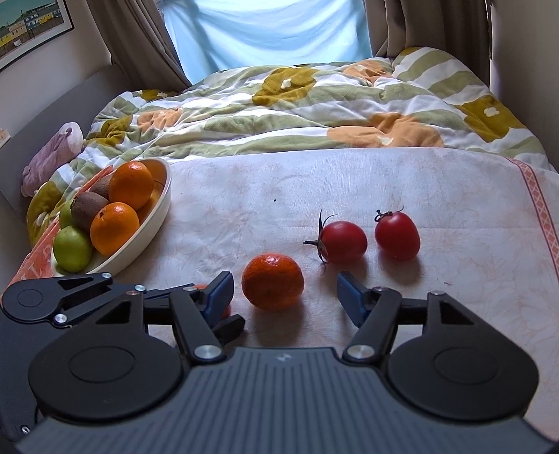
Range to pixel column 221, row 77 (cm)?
That's 113.9 cm.

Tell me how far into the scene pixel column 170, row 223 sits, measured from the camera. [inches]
Close to 10.3 in.

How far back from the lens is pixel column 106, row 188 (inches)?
Maybe 11.0 in.

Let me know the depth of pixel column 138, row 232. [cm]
It's roughly 21.0 cm from the lens.

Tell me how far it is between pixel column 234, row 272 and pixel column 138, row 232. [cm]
roughly 9.7 cm

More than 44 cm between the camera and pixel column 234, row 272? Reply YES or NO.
NO

